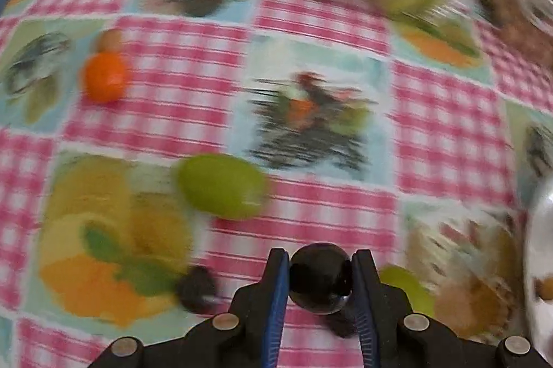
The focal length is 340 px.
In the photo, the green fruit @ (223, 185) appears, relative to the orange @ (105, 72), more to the right.
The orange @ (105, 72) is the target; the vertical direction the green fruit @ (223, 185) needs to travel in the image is up.
